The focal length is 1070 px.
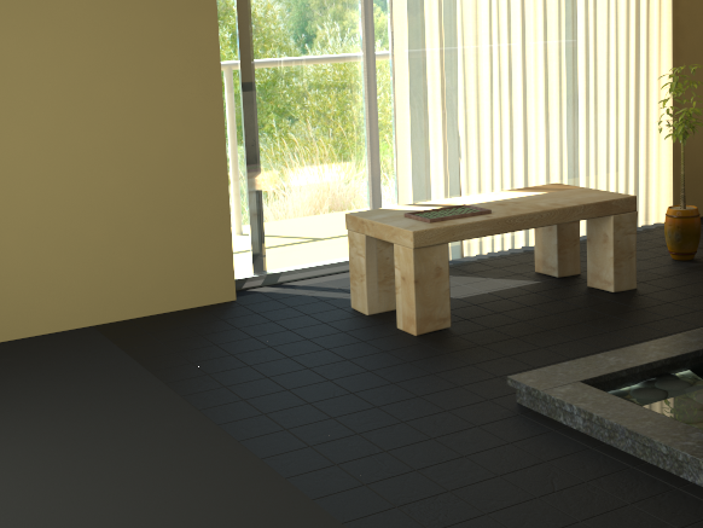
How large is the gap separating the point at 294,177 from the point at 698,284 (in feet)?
6.06

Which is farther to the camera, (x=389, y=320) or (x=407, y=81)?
(x=407, y=81)

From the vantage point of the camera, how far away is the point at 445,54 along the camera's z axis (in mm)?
4979

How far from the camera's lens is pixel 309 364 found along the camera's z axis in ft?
12.4

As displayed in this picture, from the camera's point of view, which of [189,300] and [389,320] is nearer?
[389,320]

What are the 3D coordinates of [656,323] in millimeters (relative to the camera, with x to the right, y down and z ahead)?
(1150, 221, 4062)

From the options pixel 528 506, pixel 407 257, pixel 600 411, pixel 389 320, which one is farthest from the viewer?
pixel 389 320

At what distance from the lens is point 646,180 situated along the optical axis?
5732 millimetres

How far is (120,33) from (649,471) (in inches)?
105

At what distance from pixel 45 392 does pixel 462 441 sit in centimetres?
146

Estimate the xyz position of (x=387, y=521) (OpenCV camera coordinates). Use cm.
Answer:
(8, 61, 259)

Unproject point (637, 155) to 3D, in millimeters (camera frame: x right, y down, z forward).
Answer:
(1519, -578, 5658)

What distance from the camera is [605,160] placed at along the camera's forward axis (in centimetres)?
558

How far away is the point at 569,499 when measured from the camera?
266 cm

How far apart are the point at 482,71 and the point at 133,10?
5.64ft

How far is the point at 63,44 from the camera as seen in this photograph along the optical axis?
4.14 m

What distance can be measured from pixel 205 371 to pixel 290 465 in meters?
0.91

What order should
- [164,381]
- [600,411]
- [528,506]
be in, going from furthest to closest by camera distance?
[164,381], [600,411], [528,506]

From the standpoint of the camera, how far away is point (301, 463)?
295 centimetres

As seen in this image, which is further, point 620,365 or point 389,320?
point 389,320

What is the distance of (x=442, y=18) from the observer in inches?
194

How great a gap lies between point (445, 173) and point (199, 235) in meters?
1.24

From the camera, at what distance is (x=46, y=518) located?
2698 millimetres
